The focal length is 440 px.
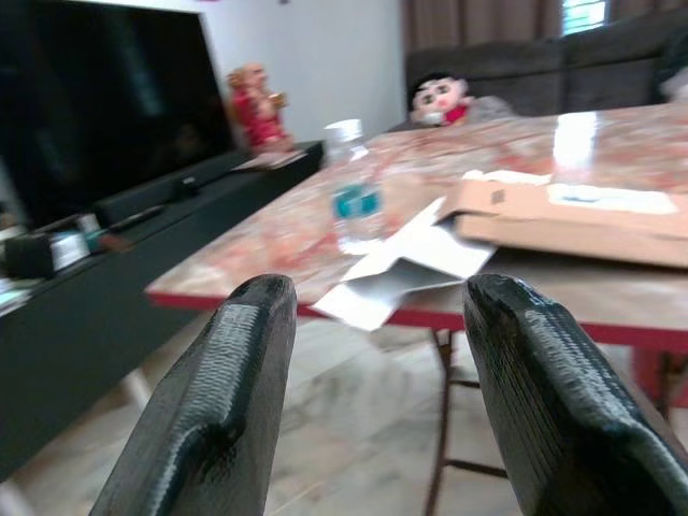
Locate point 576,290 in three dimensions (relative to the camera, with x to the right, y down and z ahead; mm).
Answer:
(174, 25, 328)

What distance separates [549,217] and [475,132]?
639 mm

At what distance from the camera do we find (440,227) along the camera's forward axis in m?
0.403

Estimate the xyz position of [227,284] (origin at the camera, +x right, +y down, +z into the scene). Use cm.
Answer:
(-12.5, 2.8, 45.5)

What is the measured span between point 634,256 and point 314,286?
0.266 meters

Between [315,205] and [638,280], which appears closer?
[638,280]

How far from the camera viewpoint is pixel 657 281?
32.2cm

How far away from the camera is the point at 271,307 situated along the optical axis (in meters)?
0.076

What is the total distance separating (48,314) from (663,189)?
112.1 cm

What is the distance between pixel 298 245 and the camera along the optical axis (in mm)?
519

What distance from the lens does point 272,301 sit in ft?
0.258

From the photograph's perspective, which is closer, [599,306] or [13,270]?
[599,306]

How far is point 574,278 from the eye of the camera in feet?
1.130

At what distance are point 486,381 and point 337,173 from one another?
0.360 meters

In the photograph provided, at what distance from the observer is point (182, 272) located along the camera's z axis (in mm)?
513

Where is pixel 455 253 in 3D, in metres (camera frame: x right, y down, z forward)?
(0.089, -0.003, 0.358)

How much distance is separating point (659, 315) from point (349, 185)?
27.3 centimetres

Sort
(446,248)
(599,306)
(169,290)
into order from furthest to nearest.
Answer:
(169,290) > (446,248) > (599,306)

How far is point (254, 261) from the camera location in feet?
1.633

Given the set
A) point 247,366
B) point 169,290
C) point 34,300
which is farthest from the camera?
point 34,300

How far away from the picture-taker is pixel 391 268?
0.360 metres

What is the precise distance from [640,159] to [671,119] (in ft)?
0.920
